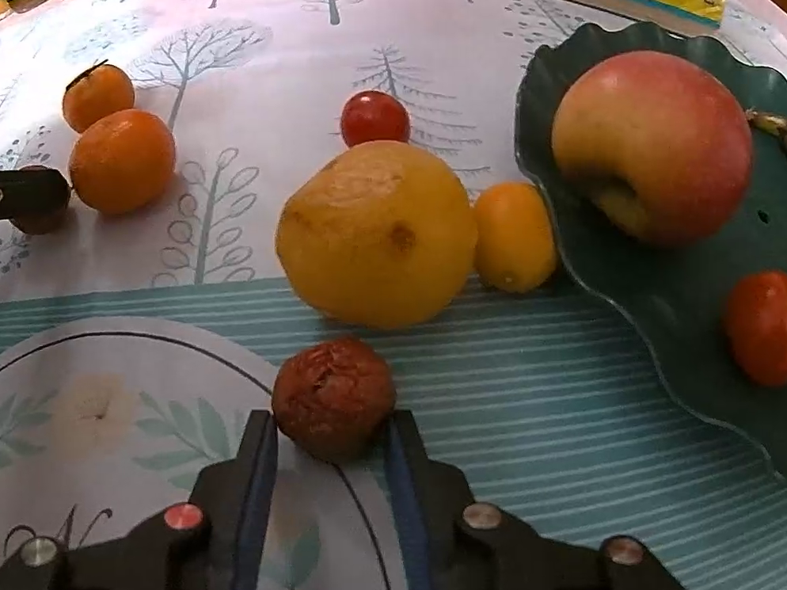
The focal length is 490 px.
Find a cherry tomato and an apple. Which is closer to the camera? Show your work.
Cherry tomato: pixel (374, 118), depth ≈ 17.0 cm
Apple: pixel (653, 146), depth ≈ 10.3 cm
Compare the depths: 10.3 < 17.0
Answer: apple
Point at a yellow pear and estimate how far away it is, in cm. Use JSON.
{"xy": [377, 232], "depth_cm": 11.2}
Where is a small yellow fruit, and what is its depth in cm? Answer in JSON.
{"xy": [514, 236], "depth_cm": 12.9}
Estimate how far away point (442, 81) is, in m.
0.213
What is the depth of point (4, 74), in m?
0.314
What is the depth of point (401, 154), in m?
0.122
